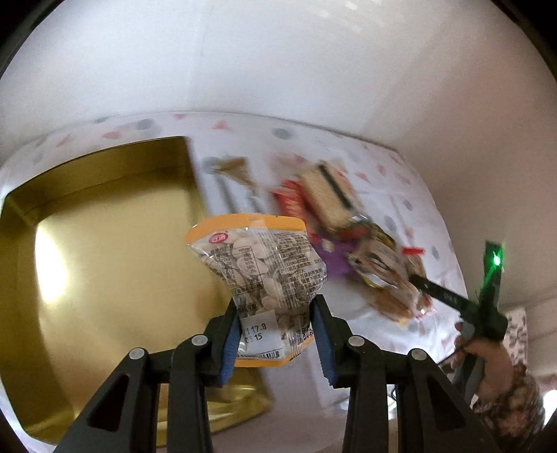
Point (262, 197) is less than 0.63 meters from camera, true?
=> Yes
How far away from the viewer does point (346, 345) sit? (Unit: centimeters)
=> Around 7.2 centimeters
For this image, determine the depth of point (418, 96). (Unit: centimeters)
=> Around 33.0 centimeters
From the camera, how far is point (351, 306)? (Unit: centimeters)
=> Around 24.8 centimeters
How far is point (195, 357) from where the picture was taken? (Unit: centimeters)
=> Around 6.5 centimeters
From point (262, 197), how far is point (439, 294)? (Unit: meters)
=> Around 0.267 meters
